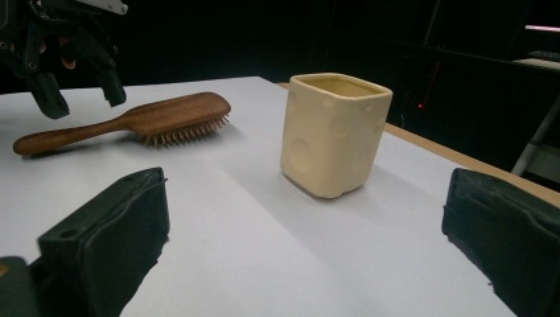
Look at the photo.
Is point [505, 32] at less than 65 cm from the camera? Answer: Nope.
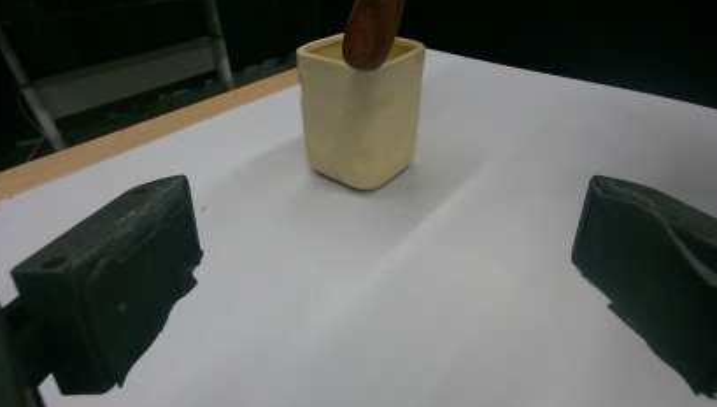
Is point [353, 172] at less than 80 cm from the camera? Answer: Yep.
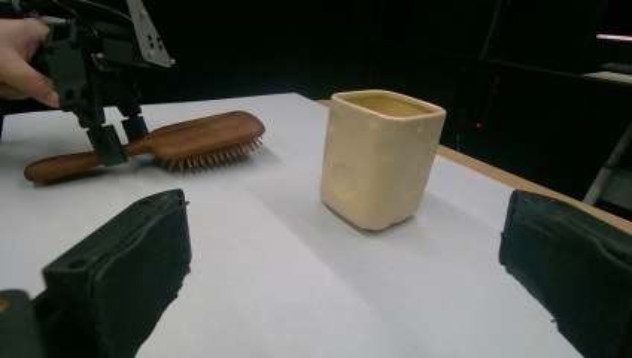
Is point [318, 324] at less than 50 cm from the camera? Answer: Yep.
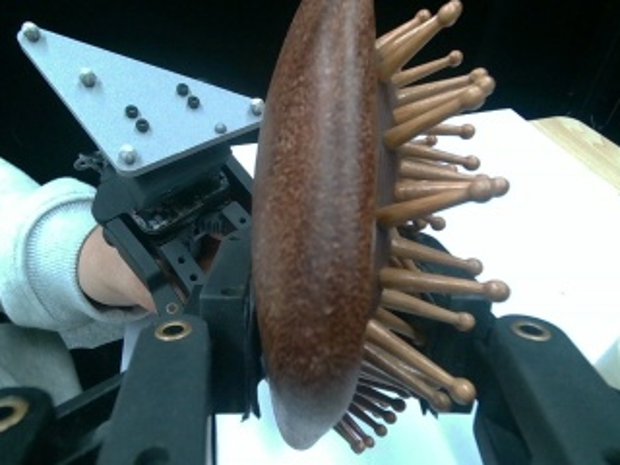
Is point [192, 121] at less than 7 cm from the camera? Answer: Nope.
